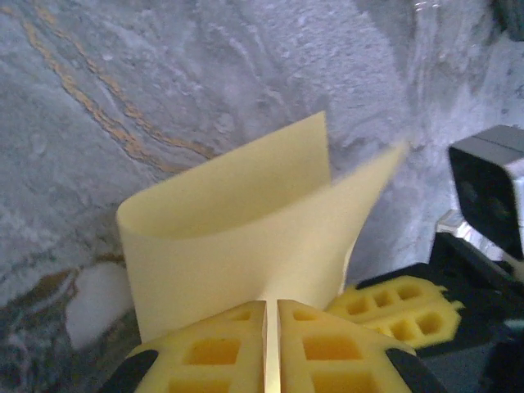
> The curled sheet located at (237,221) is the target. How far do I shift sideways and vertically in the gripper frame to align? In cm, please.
Shift 1.0 centimeters left and 2.2 centimeters up.
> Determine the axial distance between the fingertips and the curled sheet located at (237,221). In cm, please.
About 1.8 centimeters, forward only.
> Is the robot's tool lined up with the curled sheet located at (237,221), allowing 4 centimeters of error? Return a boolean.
true
